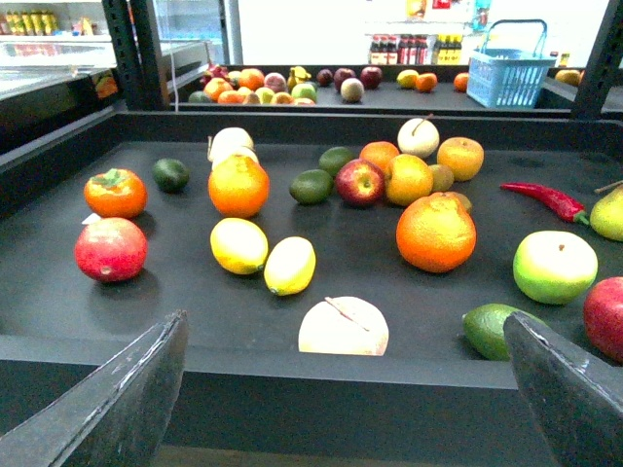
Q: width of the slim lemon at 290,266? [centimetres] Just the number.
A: 6
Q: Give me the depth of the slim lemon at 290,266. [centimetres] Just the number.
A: 45
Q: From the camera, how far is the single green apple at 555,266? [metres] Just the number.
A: 0.42
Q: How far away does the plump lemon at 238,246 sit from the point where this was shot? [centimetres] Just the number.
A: 48
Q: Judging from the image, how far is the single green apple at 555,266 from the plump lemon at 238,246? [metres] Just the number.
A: 0.36
